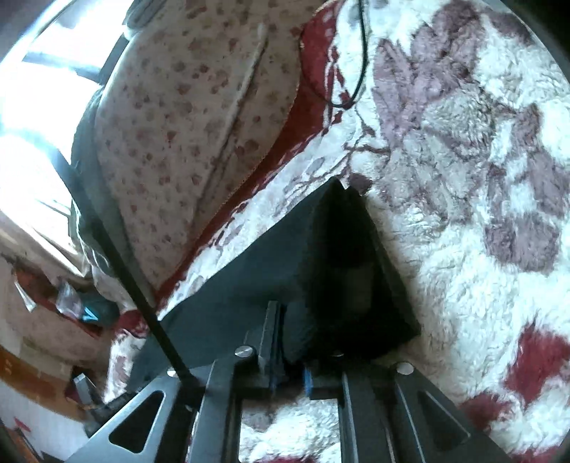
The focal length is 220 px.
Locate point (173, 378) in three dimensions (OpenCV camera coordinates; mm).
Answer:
(-40, 44, 61)

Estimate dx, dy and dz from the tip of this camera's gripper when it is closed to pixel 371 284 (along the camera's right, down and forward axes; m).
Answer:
(0.036, -0.023, -0.037)

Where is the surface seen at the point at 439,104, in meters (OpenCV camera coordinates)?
(0.079, -0.078, 0.074)

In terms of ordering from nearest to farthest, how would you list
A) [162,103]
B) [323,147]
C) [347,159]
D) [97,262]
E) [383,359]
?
[383,359], [347,159], [323,147], [162,103], [97,262]

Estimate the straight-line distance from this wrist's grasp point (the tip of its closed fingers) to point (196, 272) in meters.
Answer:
0.256

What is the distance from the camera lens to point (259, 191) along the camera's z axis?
11.77 inches

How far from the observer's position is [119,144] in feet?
1.380

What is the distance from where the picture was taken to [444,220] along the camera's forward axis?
9.0 cm

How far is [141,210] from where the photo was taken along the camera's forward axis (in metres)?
0.526

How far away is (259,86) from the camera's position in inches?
12.08

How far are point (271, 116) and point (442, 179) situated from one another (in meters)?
0.337

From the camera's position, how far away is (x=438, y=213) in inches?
3.71

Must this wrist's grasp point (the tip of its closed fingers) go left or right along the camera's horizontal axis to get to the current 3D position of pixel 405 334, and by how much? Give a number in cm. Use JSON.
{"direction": "right", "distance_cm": 5.1}

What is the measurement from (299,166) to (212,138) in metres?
0.250

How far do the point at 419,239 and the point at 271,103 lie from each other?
35.4cm

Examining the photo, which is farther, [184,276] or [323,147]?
[184,276]

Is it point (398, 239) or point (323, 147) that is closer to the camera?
point (398, 239)

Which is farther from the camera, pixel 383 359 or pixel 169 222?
pixel 169 222

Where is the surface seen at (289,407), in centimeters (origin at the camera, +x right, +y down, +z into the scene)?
(0.1, 9.3, 10.8)

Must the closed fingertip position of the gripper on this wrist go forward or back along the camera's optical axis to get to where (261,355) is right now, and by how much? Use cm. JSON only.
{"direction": "back", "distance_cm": 5.2}

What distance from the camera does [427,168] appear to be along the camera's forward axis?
0.104 metres

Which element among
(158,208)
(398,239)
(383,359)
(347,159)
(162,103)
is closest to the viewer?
(383,359)

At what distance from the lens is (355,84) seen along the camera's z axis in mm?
159

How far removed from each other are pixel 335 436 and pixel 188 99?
57.3 centimetres

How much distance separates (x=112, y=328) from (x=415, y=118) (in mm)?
1689

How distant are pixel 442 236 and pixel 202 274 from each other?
299mm

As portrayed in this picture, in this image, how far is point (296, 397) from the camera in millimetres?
109
